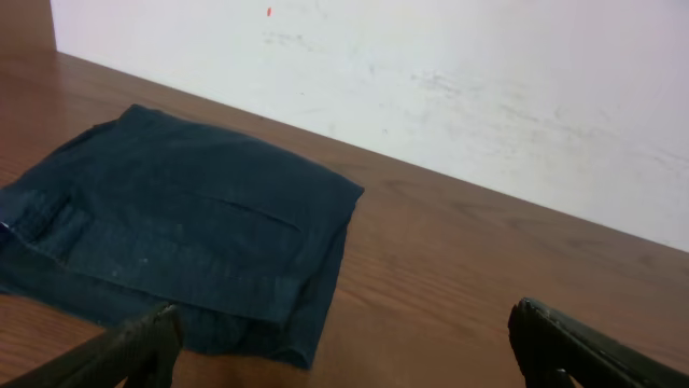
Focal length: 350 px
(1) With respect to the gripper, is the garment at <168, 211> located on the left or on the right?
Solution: Left.
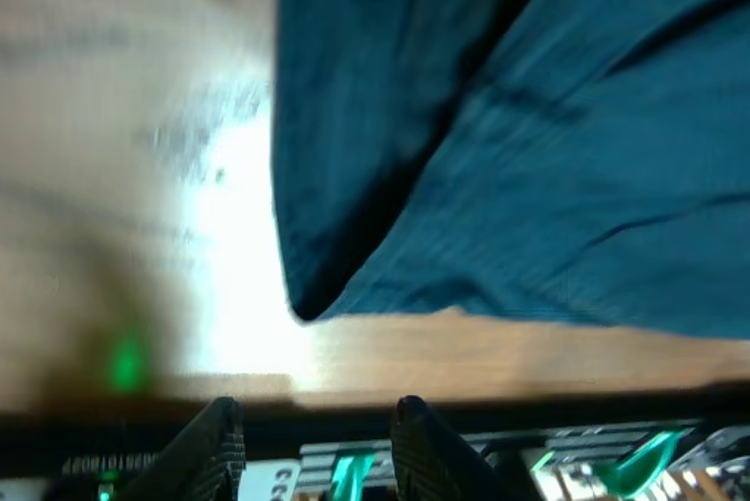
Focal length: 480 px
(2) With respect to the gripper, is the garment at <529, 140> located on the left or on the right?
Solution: Right.
